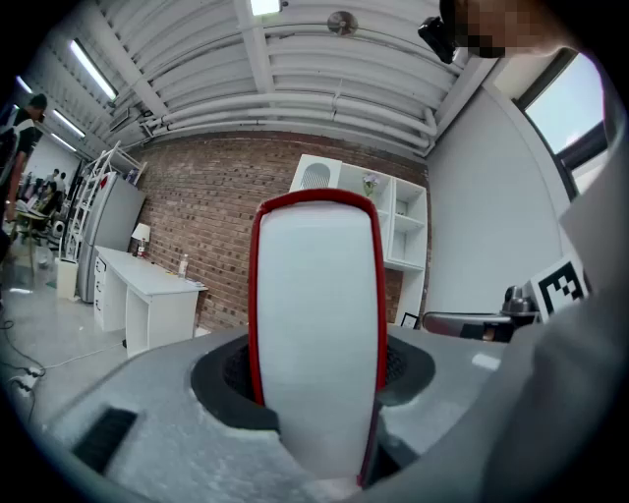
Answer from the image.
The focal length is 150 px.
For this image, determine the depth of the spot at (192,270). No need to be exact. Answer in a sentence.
From the viewpoint of this photo, the spot at (192,270) is 1154 mm away.
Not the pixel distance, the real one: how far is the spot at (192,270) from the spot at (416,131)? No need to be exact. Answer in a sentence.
The direct distance between the spot at (192,270) and the spot at (416,131) works out to 2642 mm.
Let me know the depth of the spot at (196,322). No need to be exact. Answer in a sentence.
The camera is separated from the spot at (196,322) by 1067 mm.
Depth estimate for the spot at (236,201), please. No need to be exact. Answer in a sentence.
In camera coordinates, the spot at (236,201) has a depth of 1274 mm.
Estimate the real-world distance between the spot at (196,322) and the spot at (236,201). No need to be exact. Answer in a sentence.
The spot at (196,322) and the spot at (236,201) are 1200 mm apart.
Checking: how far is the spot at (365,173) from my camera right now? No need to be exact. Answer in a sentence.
The range from the camera to the spot at (365,173) is 1017 mm.
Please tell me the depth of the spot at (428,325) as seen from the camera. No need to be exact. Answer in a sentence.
The distance from the camera to the spot at (428,325) is 148 mm.
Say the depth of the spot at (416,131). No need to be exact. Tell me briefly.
The spot at (416,131) is at a depth of 1128 mm.
